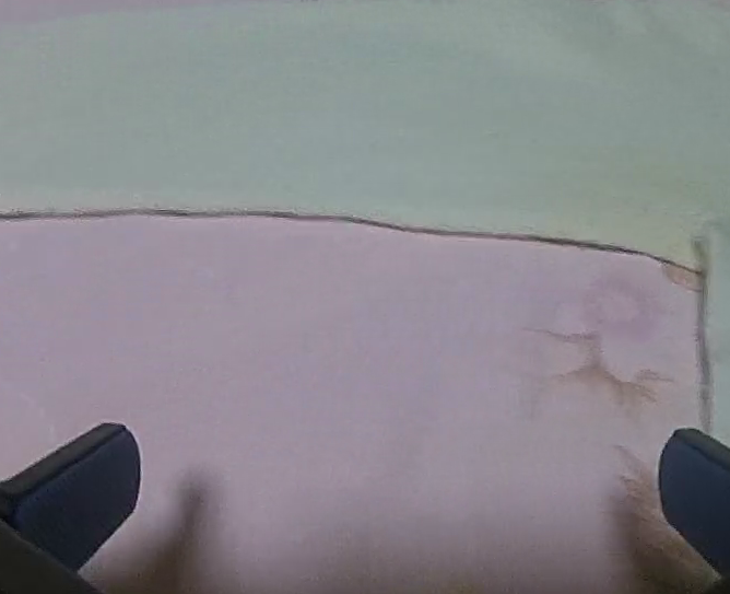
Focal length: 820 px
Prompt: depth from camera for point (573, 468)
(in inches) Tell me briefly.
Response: 7.9in from the camera.

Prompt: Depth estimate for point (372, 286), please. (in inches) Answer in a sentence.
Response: It's about 9.2in away.

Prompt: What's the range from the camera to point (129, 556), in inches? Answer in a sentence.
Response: I'd estimate 7.0in.

